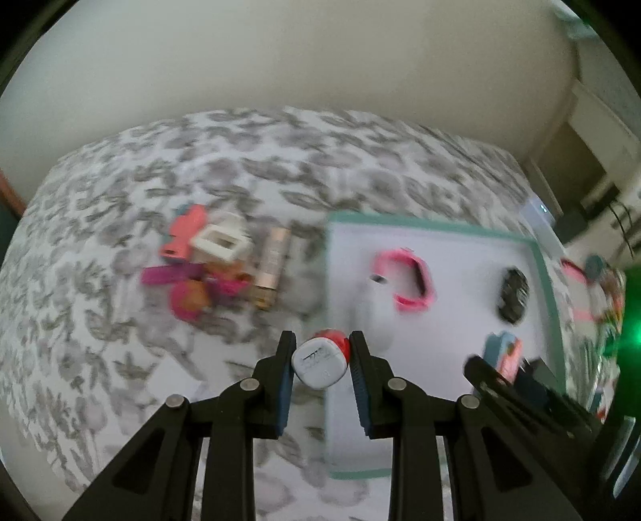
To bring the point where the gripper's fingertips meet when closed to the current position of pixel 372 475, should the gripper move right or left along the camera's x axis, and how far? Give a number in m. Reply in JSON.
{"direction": "right", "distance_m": 0.042}

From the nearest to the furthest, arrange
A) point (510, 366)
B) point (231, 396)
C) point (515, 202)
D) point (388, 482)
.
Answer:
point (231, 396), point (510, 366), point (388, 482), point (515, 202)

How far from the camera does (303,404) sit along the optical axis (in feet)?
0.62

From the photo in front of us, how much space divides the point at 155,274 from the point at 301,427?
0.21m

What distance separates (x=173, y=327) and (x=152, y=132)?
419 millimetres

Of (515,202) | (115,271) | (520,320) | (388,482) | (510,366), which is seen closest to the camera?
(510,366)

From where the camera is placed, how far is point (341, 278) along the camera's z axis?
0.773 feet

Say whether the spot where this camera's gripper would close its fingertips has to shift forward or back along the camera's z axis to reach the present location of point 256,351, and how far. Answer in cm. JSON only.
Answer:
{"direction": "forward", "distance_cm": 7.6}

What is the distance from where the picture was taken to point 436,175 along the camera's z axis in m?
0.31

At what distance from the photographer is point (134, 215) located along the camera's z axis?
263mm

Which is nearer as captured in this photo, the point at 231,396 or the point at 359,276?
the point at 231,396

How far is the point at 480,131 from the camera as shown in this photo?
1.271 ft

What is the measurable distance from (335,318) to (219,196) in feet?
0.66

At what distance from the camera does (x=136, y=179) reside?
293mm

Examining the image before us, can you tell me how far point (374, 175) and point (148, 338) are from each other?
324 millimetres

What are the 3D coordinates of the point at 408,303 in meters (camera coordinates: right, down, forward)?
(0.080, 0.025, 0.212)

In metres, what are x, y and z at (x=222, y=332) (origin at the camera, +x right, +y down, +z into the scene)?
(-0.090, 0.053, 0.211)

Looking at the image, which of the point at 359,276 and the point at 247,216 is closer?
the point at 359,276

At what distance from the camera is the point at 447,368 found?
202 millimetres

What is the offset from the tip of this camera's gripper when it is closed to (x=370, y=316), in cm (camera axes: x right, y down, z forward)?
(3.8, -0.5, 4.5)

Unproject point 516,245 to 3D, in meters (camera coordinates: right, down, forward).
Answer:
(0.269, -0.041, 0.256)

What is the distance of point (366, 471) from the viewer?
0.493 ft

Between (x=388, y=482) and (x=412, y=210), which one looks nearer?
(x=388, y=482)

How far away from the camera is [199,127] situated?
34.5 centimetres

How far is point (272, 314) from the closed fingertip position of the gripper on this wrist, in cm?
10.0

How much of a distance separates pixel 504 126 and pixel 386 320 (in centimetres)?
54.9

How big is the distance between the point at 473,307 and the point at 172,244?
0.33 metres
